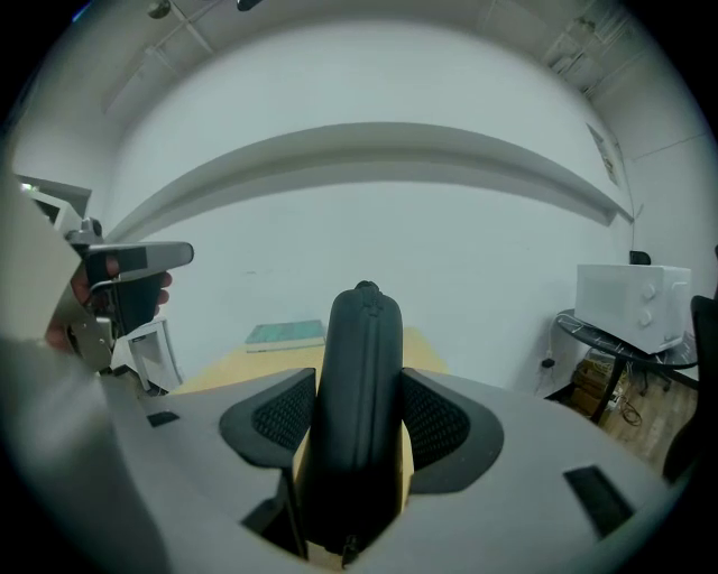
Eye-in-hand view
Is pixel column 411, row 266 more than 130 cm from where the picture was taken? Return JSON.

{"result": false}

